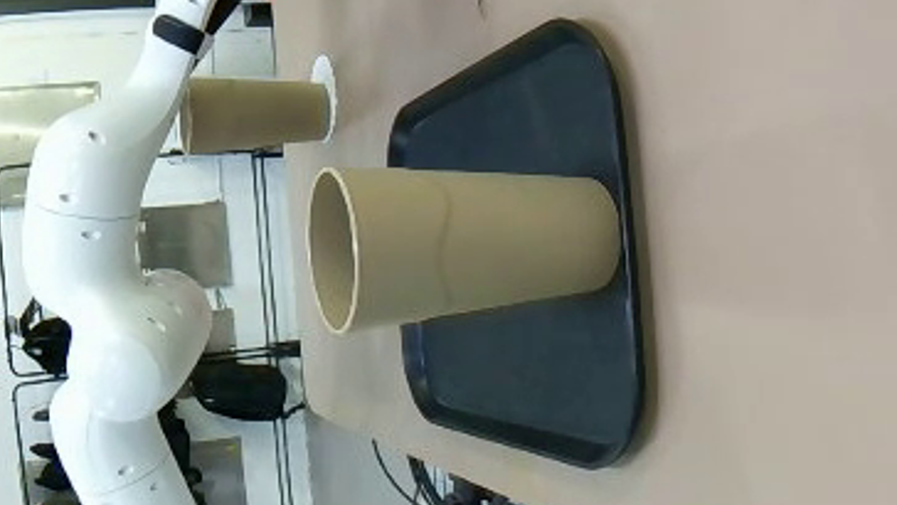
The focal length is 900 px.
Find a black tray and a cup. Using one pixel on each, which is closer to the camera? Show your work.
Black tray: pixel (543, 375), depth: about 58.2 cm
Cup: pixel (412, 245), depth: about 42.9 cm
Comparison: 42.9 < 58.2
Closer to the camera: cup
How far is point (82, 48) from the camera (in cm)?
397.6
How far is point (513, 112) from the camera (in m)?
0.58
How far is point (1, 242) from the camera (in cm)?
388.2
